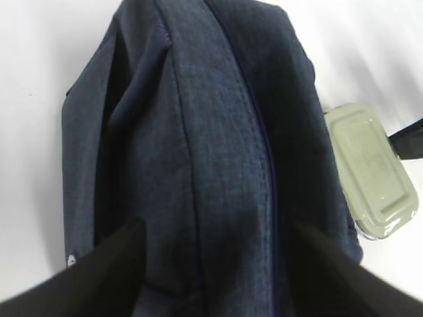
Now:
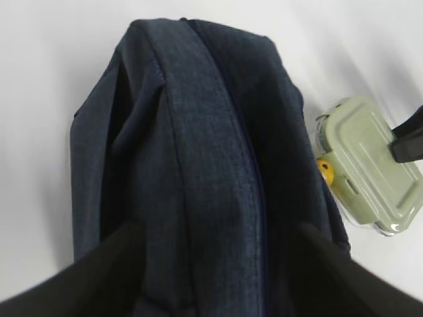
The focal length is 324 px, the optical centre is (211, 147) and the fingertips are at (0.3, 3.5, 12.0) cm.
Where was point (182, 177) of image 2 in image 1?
[189, 148]
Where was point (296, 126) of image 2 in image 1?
[310, 100]
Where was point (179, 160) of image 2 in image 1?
[186, 129]
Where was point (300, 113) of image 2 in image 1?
[314, 87]
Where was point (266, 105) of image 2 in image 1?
[277, 78]
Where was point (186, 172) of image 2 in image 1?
[194, 143]
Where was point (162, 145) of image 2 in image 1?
[167, 114]
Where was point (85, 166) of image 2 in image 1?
[78, 145]
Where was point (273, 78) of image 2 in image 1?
[285, 49]
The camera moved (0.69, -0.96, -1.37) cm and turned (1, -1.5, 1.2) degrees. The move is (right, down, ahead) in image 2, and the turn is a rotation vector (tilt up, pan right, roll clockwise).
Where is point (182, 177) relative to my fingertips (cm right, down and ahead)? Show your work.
Match in image 1: (189, 148)
Lens distortion: small
With the camera's turn undone = (189, 148) rotated by (-1, 1.5, -1.2) degrees = (198, 154)
Disparity in y = 154 − 177 = -23 px
Pixels from centre = 154 − 147 = 7 px
Depth = (focal length × move down − pixels from centre × move ahead) / disparity = (324 × (-0.96) − 7 × (-1.37)) / (-23) = (-311.04 − (-9.59)) / (-23) = -301.45 / (-23) = 13.1 cm
Right of the camera = (x − centre x) × depth / focal length = (182 − 211) × 13.1 / 324 = -1.2 cm
Down from the camera = (y − centre y) × depth / focal length = (177 − 147) × 13.1 / 324 = 1.2 cm
Offset = (right, down, depth) − fingertips = (-1.2, 1.2, 13.1) − (0.3, 3.5, 12.0) = (-1.5, -2.3, 1.1) cm
Between the fingers? no
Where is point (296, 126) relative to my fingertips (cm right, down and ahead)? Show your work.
Match in image 1: (310, 100)
Lens distortion: small
With the camera's turn undone = (310, 100) rotated by (-1, 1.5, -1.2) degrees = (318, 103)
Disparity in y = 103 − 126 = -23 px
Pixels from centre = 103 − 147 = -44 px
Depth = (focal length × move down − pixels from centre × move ahead) / disparity = (324 × (-0.96) − (-44) × (-1.37)) / (-23) = (-311.04 − 60.28) / (-23) = -371.32 / (-23) = 16.1 cm
Right of the camera = (x − centre x) × depth / focal length = (296 − 211) × 16.1 / 324 = 4.2 cm
Down from the camera = (y − centre y) × depth / focal length = (126 − 147) × 16.1 / 324 = -1.0 cm
Offset = (right, down, depth) − fingertips = (4.2, -1.0, 16.1) − (0.3, 3.5, 12.0) = (3.9, -4.5, 4.1) cm
Between the fingers? no
